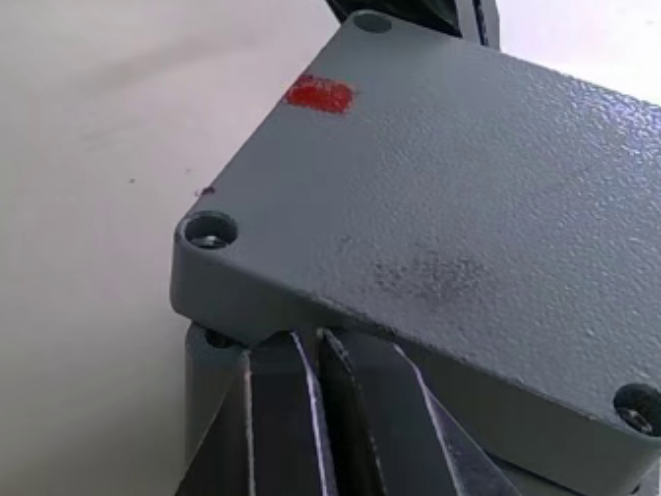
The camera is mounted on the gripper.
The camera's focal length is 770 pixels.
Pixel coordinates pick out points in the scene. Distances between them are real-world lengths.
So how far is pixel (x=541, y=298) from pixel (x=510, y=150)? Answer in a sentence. The 3D distance between pixel (x=541, y=298) and pixel (x=510, y=150) comes to 0.032 meters.
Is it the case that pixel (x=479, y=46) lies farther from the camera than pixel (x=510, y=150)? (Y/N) Y
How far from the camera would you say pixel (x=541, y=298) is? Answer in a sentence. The distance from the camera to pixel (x=541, y=298) is 0.106 meters.
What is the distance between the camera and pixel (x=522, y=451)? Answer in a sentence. As far as I can tell, pixel (x=522, y=451) is 0.099 meters from the camera.
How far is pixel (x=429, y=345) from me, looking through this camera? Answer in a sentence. From the viewpoint of this photo, pixel (x=429, y=345) is 0.097 meters away.
